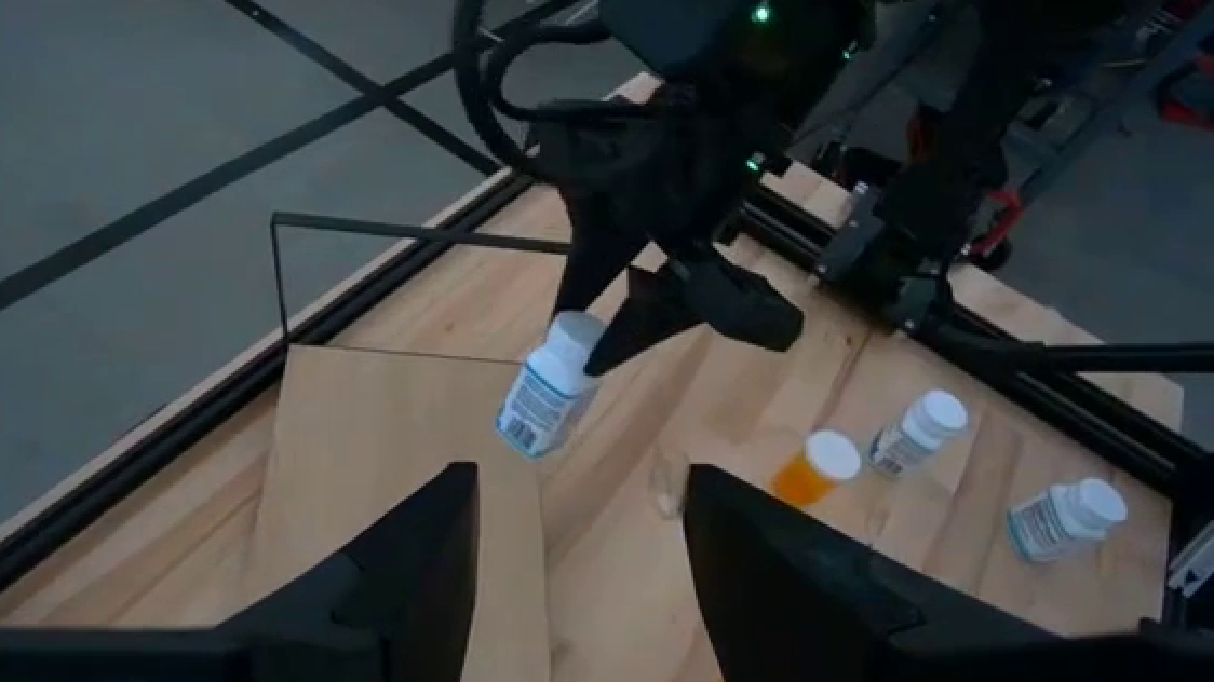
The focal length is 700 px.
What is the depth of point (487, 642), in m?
0.45
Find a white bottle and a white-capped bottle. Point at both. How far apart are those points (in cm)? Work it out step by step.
White bottle: at (554, 391), depth ≈ 40.4 cm
White-capped bottle: at (934, 419), depth ≈ 59.2 cm
Offset in the image plane ≈ 33.2 cm
Depth offset = 59.2 - 40.4 = 18.8 cm
Total distance = sqrt(offset in the image plane^2 + depth offset^2) = sqrt(33.2^2 + 18.8^2) = 38.2 cm
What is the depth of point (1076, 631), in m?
0.59
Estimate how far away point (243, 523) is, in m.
0.51
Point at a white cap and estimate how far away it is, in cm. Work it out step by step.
Location: (832, 452)
Edge pixels: (813, 435), (852, 475)
Size in pixels = sqrt((852 - 813)^2 + (475 - 435)^2) = 56 px
Real size ≈ 4.3 cm
Distance from the camera = focal length * real size / size in pixels = 700 * 4.3 / 56 = 53.8 cm
